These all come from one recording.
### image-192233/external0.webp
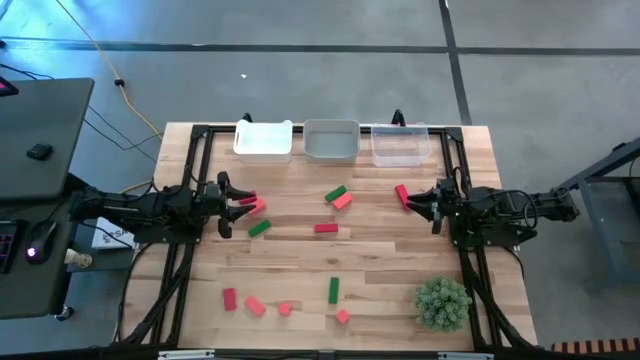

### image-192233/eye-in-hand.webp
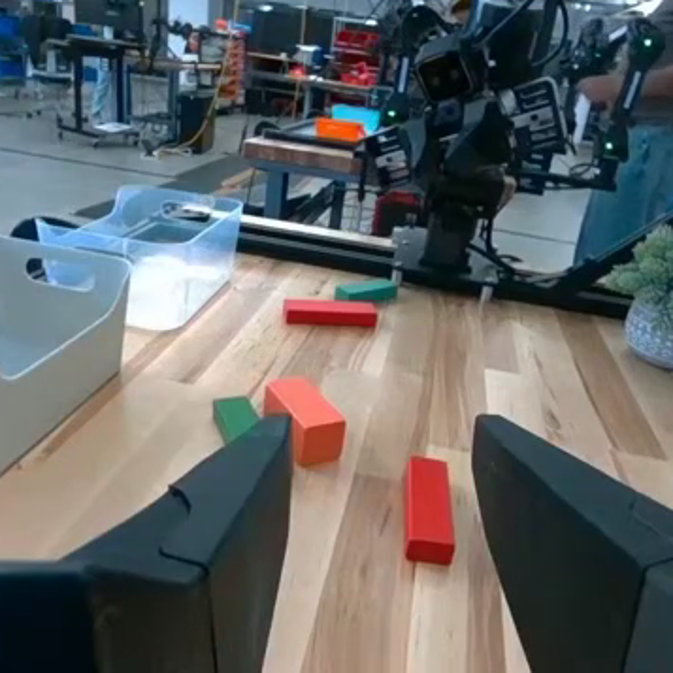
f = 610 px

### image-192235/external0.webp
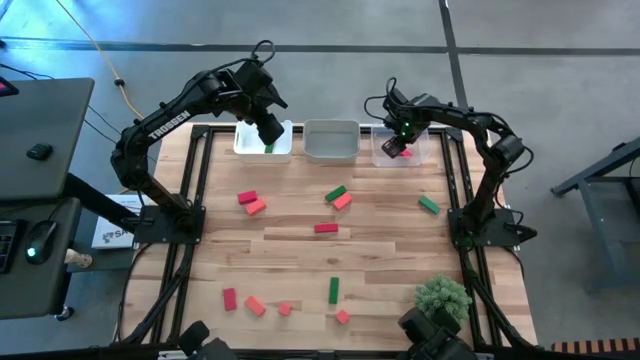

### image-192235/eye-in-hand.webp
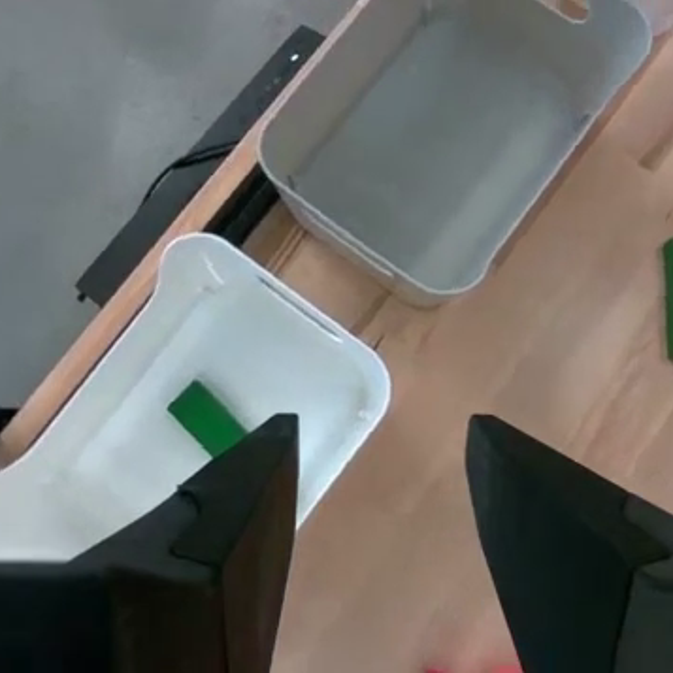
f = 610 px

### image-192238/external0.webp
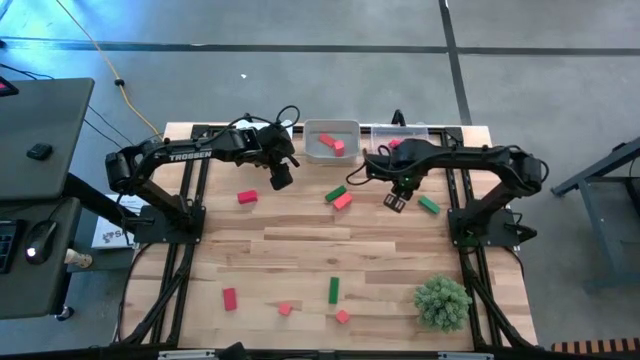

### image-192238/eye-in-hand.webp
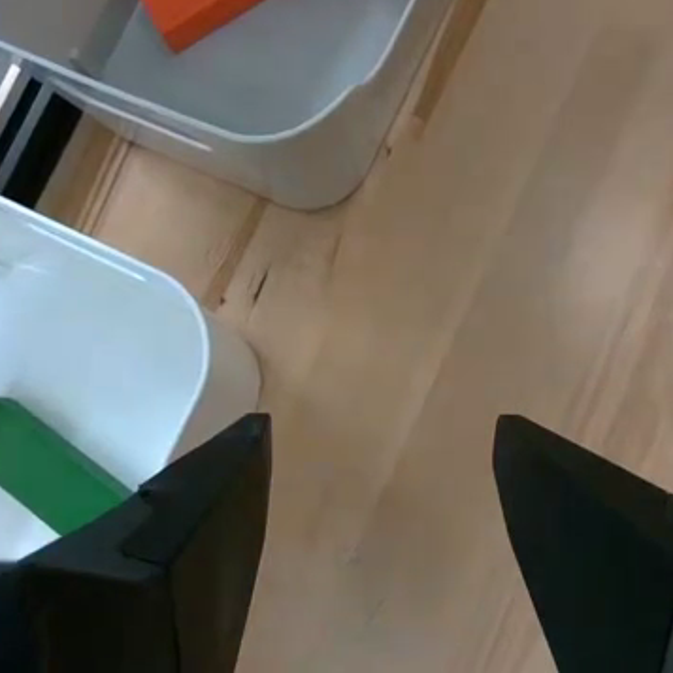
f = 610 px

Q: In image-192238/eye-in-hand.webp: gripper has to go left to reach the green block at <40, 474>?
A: yes
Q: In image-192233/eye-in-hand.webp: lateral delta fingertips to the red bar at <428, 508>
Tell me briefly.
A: Estimate: 40 mm right.
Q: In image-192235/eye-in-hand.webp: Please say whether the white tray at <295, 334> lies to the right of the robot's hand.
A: no
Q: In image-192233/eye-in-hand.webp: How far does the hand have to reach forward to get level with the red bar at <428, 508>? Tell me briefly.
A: About 189 mm.
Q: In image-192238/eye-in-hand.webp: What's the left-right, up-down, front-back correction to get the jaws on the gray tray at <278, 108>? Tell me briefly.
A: Estimate: 35 mm left, 59 mm up and 163 mm forward.
